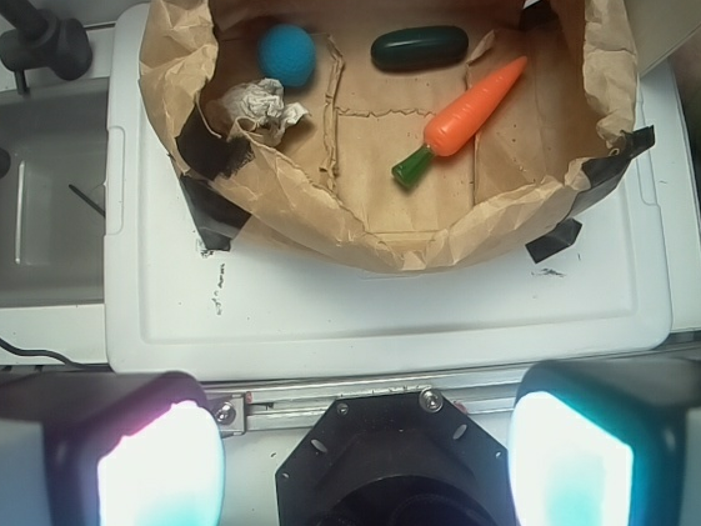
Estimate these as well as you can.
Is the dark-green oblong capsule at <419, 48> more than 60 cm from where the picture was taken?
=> Nope
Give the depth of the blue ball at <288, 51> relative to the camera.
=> About 27.6 cm
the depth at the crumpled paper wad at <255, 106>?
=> About 27.2 cm
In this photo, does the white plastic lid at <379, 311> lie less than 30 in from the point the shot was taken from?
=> Yep
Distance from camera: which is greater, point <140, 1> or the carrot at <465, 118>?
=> Point <140, 1>
